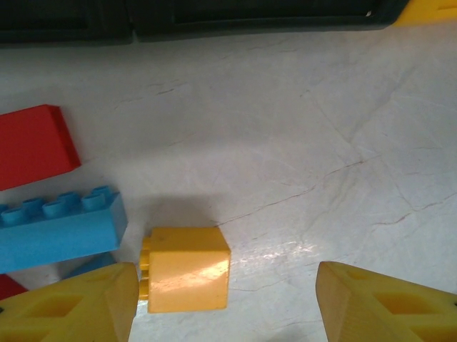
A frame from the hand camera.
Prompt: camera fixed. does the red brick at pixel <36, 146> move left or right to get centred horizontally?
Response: Right

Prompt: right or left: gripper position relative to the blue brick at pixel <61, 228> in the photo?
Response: Right

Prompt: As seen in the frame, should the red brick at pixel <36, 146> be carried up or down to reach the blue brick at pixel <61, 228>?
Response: Down

